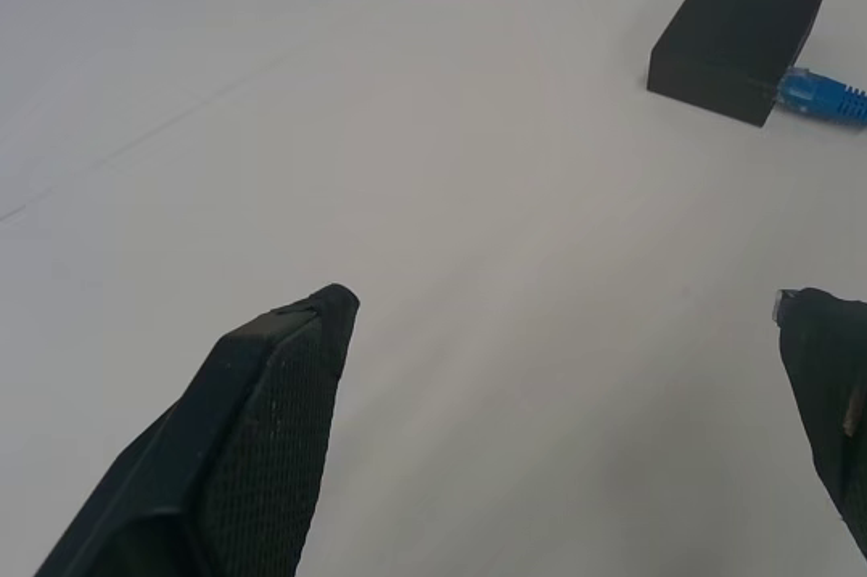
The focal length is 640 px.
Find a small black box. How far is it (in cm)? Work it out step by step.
Location: (734, 37)
Edges: (673, 20), (795, 60)
Size in pixels = √((795 - 673)² + (60 - 20)²) = 128 px
Real size ≈ 4.4 cm
Distance from the camera = focal length × real size / size in pixels = 640 × 4.4 / 128 = 22.0 cm
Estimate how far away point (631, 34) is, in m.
0.25
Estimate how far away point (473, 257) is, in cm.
19.7
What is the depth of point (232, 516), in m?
0.06
